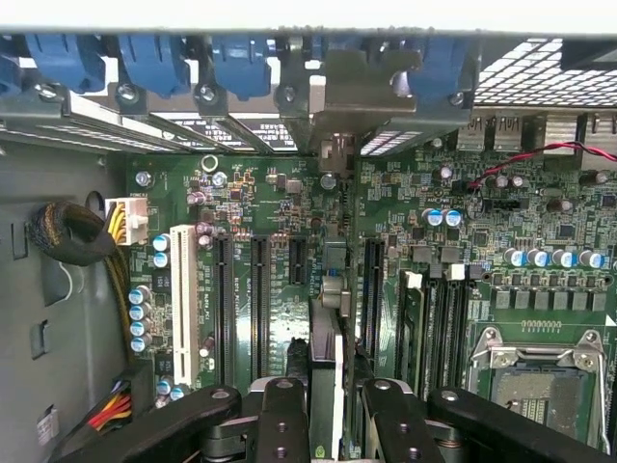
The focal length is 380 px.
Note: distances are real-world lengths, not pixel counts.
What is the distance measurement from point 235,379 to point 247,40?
0.613 ft

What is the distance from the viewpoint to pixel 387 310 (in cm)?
21.0

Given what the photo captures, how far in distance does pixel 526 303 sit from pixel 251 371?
155mm

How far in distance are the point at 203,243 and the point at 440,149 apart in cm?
13.2

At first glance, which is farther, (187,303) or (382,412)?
(187,303)

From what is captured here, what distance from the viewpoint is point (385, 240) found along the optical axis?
0.674ft

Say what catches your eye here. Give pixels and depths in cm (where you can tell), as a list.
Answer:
- gpu (326, 332)
- motherboard (280, 206): 20.5 cm
- processor socket (541, 376): 21.1 cm

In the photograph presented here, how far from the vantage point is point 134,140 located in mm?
146

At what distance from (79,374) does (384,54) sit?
0.19 metres

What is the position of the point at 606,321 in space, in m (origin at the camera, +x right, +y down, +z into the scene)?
(0.165, 0.047, 0.207)

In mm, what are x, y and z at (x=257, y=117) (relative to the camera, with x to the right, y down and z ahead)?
(-14, -32, 104)

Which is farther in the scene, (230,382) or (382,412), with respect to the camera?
(230,382)

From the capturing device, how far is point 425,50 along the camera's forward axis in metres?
0.08

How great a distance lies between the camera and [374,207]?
8.02 inches

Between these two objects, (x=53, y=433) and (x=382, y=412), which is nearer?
(x=382, y=412)

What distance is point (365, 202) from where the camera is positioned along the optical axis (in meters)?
0.20

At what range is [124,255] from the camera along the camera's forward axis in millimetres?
209

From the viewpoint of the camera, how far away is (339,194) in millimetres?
203
